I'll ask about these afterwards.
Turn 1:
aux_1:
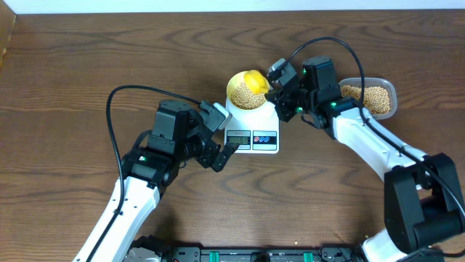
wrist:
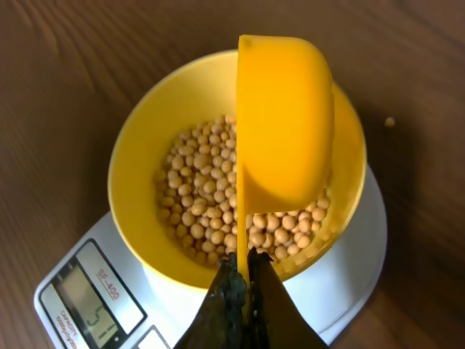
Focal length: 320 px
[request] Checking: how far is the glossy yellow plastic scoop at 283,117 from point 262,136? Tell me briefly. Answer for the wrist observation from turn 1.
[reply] About 0.3 inches apart.
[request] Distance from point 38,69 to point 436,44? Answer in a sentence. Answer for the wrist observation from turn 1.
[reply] My estimate is 14.3 inches.
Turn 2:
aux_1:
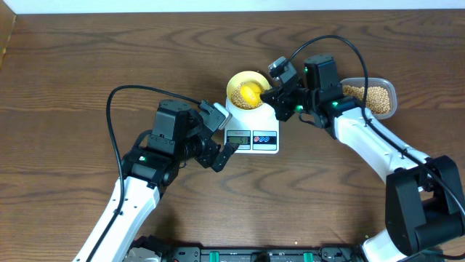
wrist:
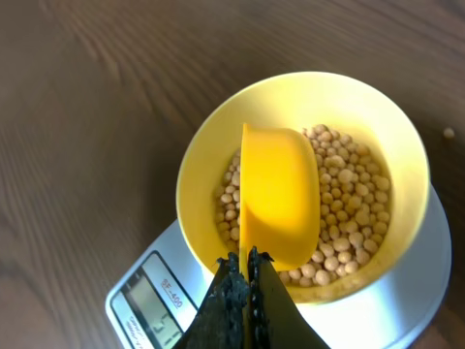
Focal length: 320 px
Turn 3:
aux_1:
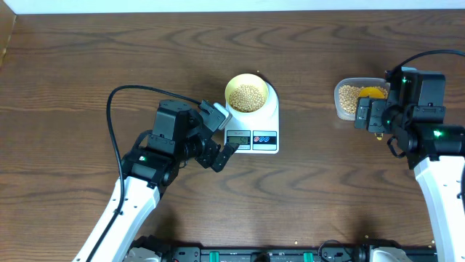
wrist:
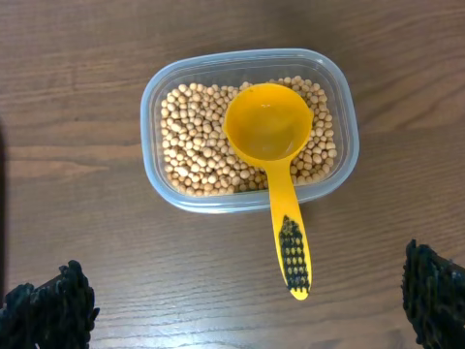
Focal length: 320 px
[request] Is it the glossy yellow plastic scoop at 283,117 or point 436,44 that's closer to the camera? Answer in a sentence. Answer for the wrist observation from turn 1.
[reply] The glossy yellow plastic scoop at 283,117 sits closer.
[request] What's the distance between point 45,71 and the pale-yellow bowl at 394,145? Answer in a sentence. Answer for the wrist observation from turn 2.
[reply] I get 17.3 inches.
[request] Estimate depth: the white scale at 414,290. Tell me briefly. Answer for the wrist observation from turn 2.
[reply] Around 6.0 inches.
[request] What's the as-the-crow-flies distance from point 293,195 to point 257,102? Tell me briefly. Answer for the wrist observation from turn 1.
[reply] Roughly 1.2 inches.
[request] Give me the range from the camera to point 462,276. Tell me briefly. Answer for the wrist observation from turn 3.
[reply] Close to 2.9 inches.
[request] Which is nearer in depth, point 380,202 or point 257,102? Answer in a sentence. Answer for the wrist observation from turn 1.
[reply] Point 257,102 is closer.
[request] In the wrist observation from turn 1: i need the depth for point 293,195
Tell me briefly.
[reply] Looks like 3.8 inches.
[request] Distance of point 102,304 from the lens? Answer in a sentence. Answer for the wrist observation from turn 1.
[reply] That's 7.8 inches.
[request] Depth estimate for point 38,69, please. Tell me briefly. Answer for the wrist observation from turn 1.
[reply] Maybe 12.6 inches.
